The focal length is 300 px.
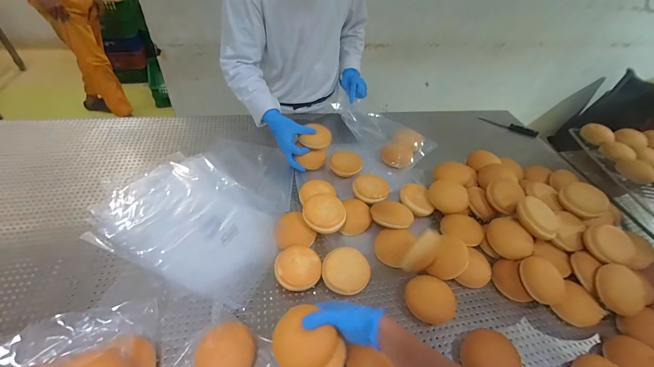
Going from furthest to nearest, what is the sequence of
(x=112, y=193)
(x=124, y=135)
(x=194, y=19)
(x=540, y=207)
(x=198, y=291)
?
1. (x=194, y=19)
2. (x=124, y=135)
3. (x=112, y=193)
4. (x=540, y=207)
5. (x=198, y=291)

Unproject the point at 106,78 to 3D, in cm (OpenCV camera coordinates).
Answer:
(-155.8, -74.3, 209.8)

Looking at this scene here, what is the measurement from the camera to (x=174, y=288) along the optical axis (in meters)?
0.606

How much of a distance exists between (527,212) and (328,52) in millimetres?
755

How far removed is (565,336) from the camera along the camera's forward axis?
0.615 m

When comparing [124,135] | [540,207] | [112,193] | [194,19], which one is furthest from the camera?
[194,19]

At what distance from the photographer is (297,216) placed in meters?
0.709

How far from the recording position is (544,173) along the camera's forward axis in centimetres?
95.7

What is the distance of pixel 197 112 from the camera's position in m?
1.717

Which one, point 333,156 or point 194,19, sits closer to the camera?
point 333,156

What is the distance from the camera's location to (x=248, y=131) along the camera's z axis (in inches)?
41.22

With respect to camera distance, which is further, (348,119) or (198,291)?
(348,119)

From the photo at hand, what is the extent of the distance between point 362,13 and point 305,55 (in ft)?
1.091

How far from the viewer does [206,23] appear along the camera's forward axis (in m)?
1.502

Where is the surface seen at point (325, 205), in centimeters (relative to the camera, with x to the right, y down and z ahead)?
(-0.4, 5.5, 72.6)

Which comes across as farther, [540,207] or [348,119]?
[348,119]

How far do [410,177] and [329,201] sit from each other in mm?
313

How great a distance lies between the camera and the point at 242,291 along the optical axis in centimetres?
61.8

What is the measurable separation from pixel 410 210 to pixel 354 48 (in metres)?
0.713

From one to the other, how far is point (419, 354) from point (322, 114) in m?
0.903

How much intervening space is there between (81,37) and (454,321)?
2.576m

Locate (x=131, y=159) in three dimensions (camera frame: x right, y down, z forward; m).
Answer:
(-0.581, -0.073, 0.883)

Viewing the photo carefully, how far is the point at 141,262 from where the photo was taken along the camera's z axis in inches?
25.31
